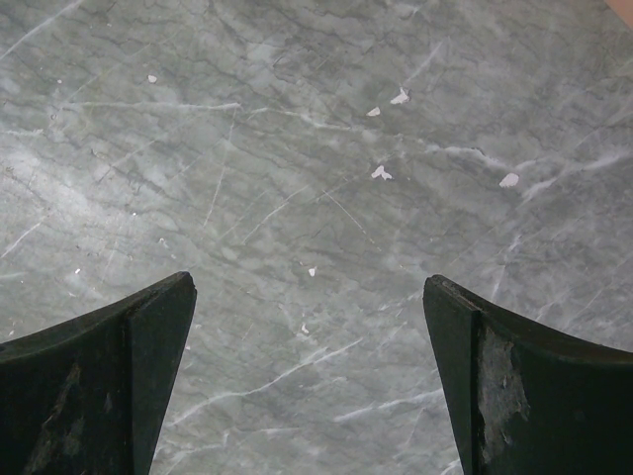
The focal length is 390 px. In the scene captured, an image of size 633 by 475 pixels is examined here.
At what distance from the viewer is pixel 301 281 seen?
225mm

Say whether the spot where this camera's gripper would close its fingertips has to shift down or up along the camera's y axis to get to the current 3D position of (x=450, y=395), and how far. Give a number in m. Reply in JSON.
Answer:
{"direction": "down", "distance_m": 0.034}

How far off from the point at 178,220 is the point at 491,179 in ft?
0.579

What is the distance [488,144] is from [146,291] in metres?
0.186

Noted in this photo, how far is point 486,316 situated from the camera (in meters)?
0.100

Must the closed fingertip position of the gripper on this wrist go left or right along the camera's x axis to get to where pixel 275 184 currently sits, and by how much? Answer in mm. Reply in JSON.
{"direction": "left", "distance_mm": 24}

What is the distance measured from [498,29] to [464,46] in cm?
2.0

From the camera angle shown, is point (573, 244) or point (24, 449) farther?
point (573, 244)

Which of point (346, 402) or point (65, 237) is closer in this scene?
point (65, 237)

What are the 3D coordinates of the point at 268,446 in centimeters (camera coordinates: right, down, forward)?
(-3.5, 13.5, 24.6)

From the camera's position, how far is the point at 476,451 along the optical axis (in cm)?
10.3

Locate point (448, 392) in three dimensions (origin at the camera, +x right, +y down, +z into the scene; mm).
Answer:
(40, 50, 123)

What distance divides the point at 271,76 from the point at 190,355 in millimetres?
167

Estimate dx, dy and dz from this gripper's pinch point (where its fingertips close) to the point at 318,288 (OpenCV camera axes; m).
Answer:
(0.000, 0.014, 0.077)

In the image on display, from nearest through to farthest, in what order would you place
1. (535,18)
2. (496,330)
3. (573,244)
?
(496,330)
(535,18)
(573,244)

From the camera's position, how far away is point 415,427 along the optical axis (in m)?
0.247

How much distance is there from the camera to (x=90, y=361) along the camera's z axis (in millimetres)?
80

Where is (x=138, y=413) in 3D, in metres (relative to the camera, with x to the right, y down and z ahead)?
(-0.049, 0.048, 0.103)

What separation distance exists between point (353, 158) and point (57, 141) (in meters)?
0.159

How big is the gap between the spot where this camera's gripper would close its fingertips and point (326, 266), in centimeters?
7.5

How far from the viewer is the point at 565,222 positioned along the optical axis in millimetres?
224

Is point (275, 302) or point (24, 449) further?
point (275, 302)

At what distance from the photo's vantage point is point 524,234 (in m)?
0.224

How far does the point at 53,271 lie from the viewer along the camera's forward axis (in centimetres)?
22.0

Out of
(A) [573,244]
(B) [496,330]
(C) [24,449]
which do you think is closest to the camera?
(C) [24,449]

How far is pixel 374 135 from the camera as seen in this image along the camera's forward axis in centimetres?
21.1

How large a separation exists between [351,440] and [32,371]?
0.734 feet
